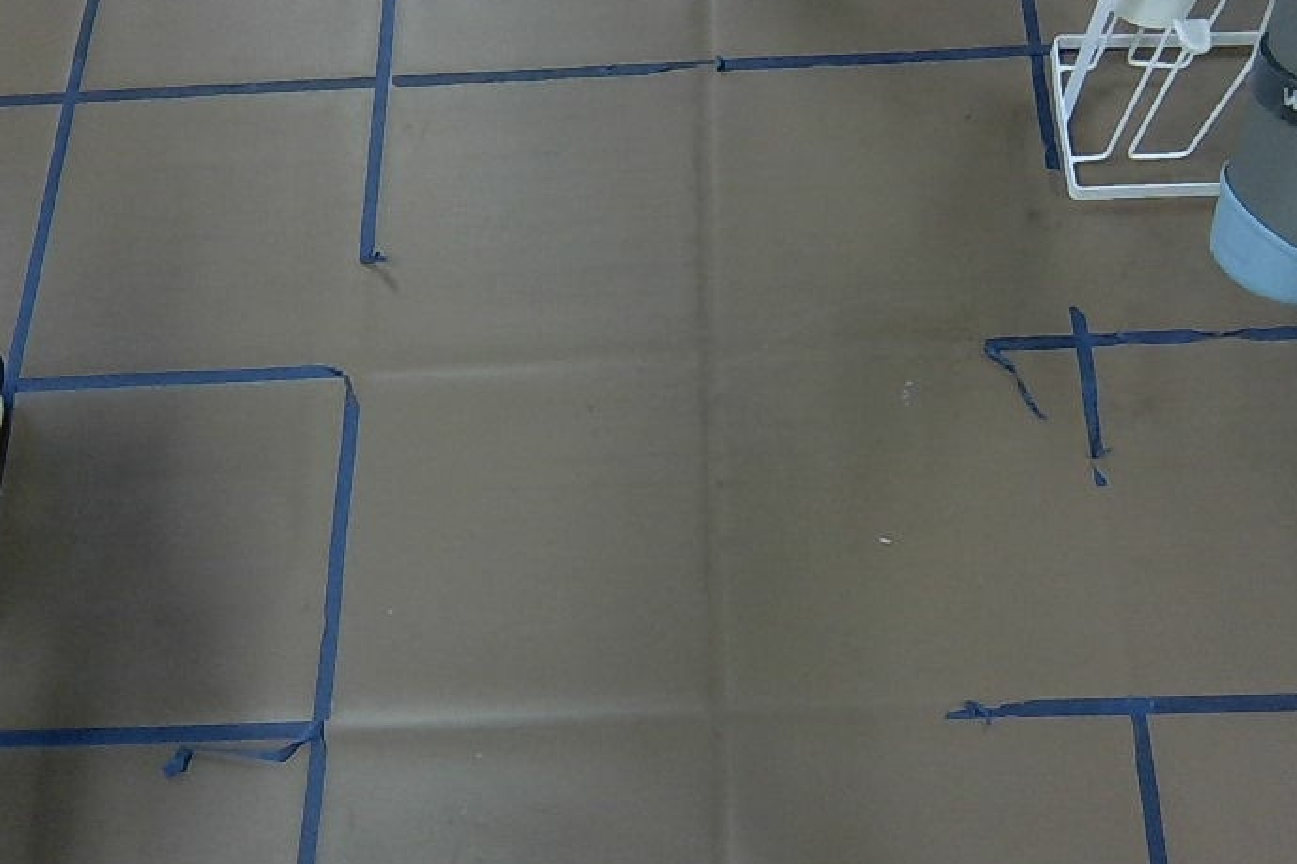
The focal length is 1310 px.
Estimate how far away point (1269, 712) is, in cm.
77.1
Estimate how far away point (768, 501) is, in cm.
83.8
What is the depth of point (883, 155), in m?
0.94
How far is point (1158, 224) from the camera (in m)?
0.90
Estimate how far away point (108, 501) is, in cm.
86.8
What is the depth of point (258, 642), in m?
0.82
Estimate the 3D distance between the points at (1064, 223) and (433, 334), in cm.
44.2
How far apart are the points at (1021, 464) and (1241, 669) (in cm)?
17.6
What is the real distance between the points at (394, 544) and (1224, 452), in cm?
53.3
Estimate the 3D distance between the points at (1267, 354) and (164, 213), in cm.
77.3
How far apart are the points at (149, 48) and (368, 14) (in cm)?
17.1
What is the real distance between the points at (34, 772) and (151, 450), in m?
0.21
